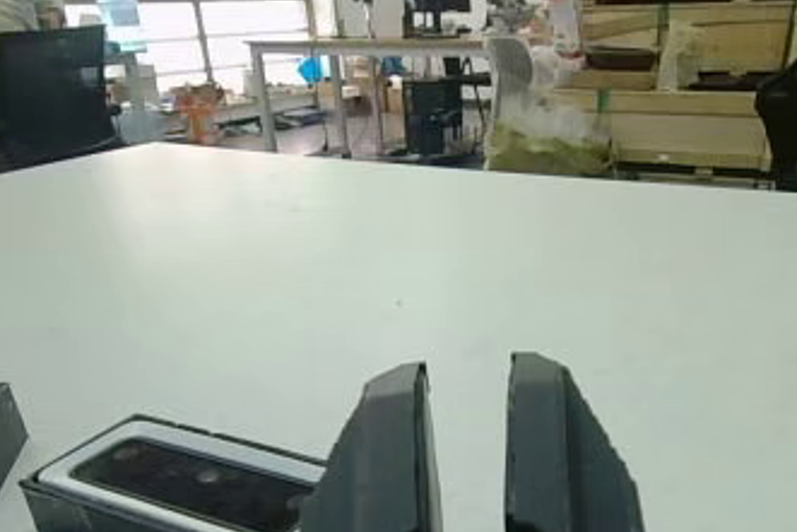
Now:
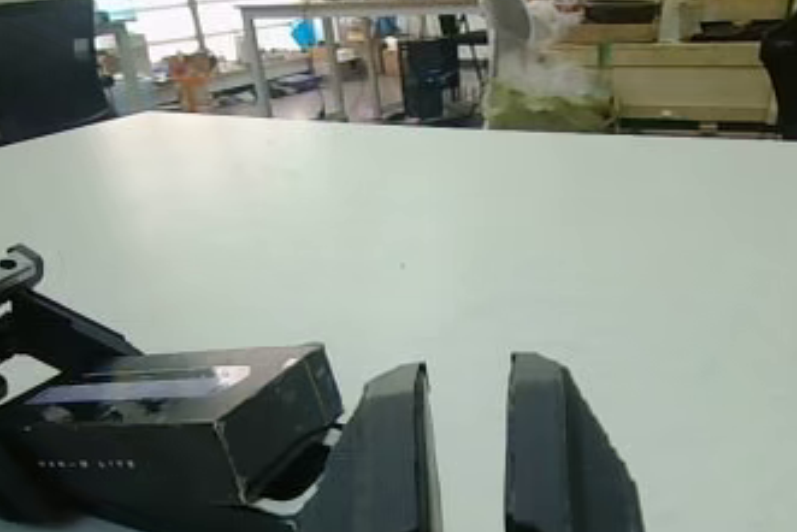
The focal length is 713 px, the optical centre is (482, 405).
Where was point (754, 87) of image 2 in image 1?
[749, 136]
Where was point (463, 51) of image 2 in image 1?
[466, 92]
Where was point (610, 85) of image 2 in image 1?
[608, 129]
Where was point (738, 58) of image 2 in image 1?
[733, 107]
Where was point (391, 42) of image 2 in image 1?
[395, 80]
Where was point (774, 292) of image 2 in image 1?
[765, 337]
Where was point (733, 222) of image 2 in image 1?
[726, 268]
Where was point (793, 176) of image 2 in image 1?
[785, 225]
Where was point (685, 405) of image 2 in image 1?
[676, 447]
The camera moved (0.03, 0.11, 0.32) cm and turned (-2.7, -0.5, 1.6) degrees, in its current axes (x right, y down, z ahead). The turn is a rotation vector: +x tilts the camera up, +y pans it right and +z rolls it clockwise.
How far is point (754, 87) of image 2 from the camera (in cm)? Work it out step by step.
Match in image 1: (749, 136)
Lens distortion: small
Corrected for the turn = (749, 136) rotated by (2.7, 0.5, -1.6) degrees = (753, 88)
Shift in x = 753 - 754 = -1 px, too small to triangulate
Depth ≈ 263.5 cm
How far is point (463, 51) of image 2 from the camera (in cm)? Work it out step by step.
Match in image 1: (466, 92)
Lens distortion: small
Corrected for the turn = (466, 92) rotated by (2.7, 0.5, -1.6) degrees = (463, 52)
Shift in y = 52 - 51 = 1 px, too small to triangulate
Depth ≈ 371.9 cm
